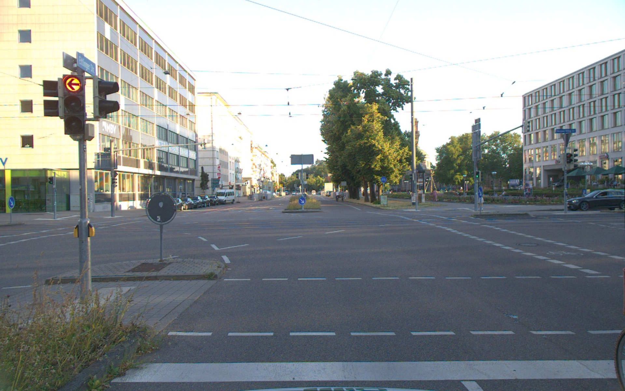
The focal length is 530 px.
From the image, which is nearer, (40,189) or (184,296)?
(184,296)

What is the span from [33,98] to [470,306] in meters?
55.2

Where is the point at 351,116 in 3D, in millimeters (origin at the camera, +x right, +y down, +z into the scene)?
(4364, -9485, 68906)

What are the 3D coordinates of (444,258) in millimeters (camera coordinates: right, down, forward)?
(3078, 1532, 12751)

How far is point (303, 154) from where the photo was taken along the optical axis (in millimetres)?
46174

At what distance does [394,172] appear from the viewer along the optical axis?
57.9 m

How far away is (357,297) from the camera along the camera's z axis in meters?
8.05

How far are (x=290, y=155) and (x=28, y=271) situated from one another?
3483 centimetres

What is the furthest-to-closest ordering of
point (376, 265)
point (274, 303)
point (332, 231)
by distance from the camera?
point (332, 231), point (376, 265), point (274, 303)

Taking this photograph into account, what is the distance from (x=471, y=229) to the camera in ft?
65.8

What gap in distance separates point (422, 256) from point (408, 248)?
1542 millimetres

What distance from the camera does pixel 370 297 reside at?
316 inches

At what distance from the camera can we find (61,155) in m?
52.4

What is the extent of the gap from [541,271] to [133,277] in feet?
26.3

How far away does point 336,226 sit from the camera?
23.1 metres

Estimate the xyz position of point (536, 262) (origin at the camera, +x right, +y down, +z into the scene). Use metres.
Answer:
(4.98, 1.52, 11.96)

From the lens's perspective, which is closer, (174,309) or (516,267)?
(174,309)

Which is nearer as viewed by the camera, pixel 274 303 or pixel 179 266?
pixel 274 303

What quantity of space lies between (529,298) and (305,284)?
3.63 metres

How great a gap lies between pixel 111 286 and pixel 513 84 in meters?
18.2

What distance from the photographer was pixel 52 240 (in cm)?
1906

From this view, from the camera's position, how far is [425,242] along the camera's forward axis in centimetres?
1620

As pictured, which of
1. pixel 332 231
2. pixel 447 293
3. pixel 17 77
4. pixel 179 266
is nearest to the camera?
pixel 447 293
